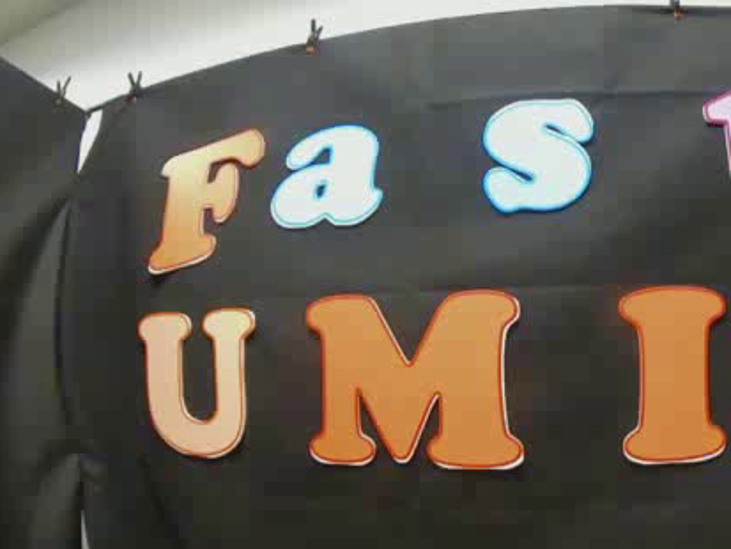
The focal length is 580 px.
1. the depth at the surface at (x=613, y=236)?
79.2 cm
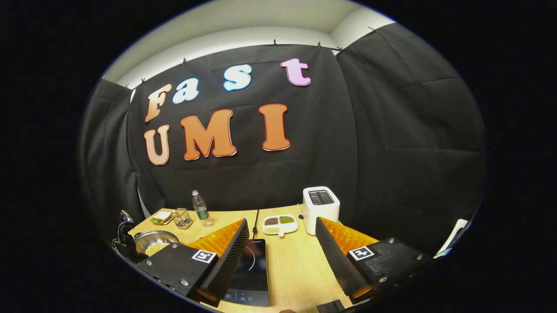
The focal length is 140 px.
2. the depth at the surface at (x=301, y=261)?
31.1 cm
